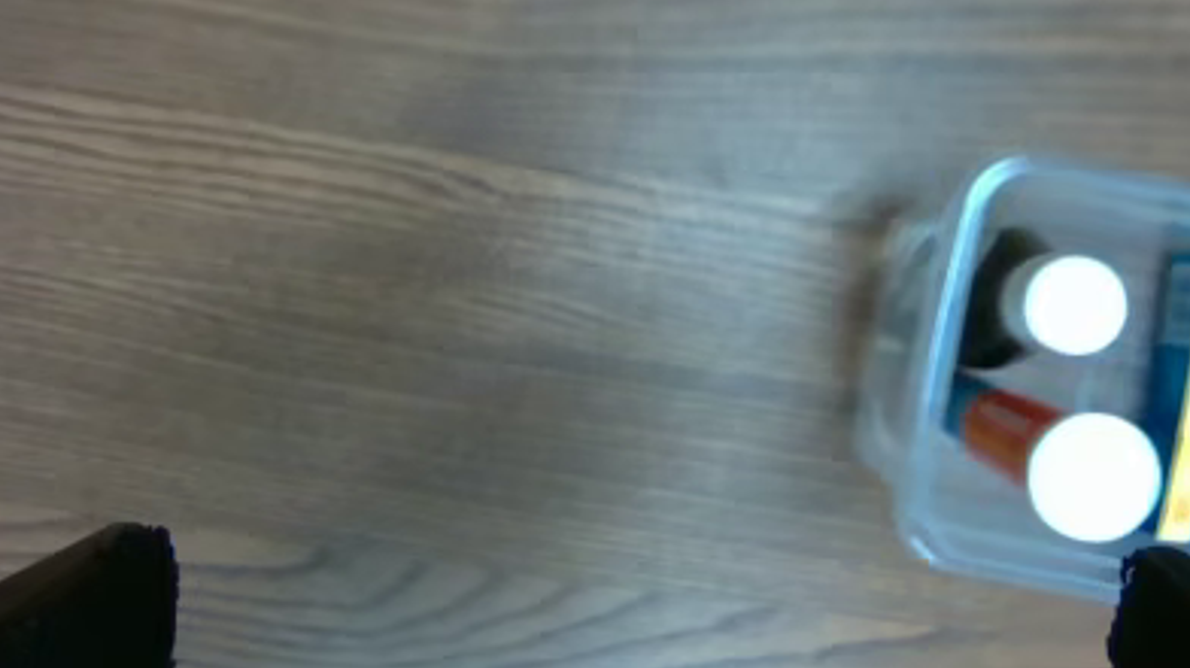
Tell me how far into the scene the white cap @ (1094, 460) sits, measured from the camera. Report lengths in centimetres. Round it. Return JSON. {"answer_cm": 26}
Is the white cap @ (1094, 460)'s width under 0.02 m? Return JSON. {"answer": false}
